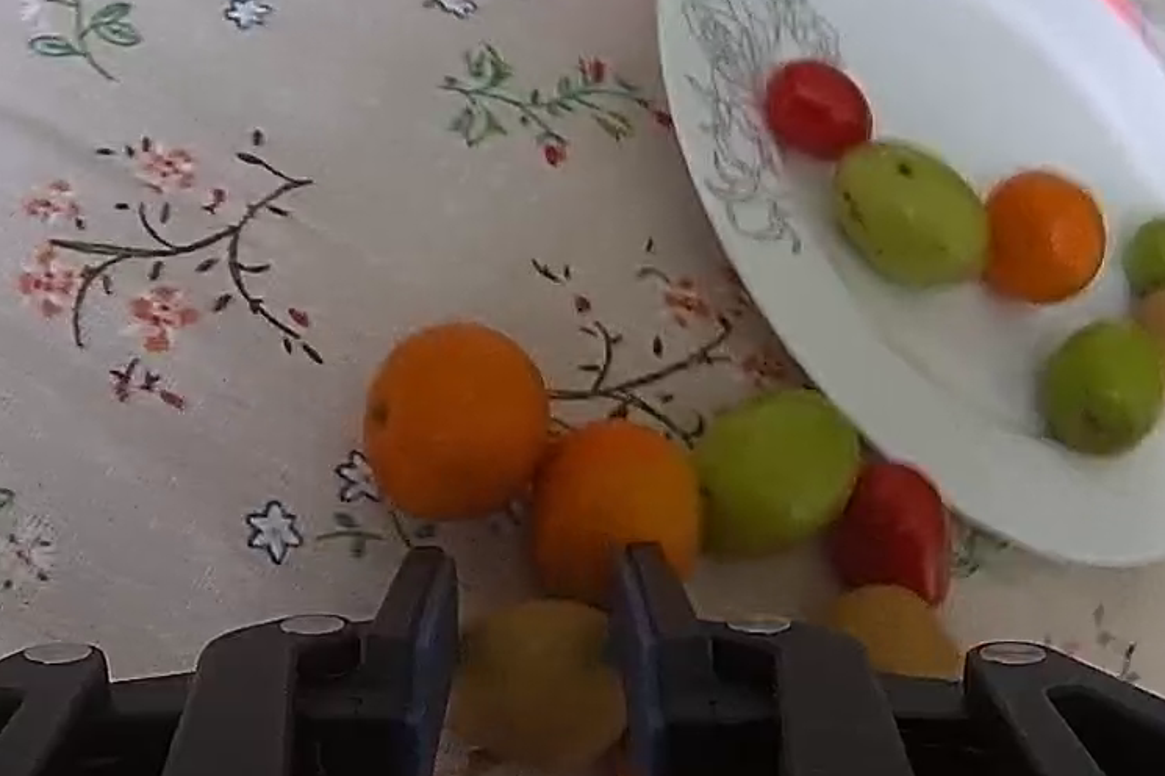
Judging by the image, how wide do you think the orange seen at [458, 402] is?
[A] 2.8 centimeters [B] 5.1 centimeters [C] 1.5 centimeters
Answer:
A
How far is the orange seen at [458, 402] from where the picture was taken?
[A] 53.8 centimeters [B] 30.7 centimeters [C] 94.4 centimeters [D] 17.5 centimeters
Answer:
D
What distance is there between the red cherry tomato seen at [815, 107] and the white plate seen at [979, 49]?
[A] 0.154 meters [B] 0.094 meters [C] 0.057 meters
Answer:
B
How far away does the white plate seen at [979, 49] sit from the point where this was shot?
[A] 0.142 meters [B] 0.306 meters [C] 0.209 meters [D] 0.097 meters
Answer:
B
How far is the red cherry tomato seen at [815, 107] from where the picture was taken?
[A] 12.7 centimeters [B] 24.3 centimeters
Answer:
B
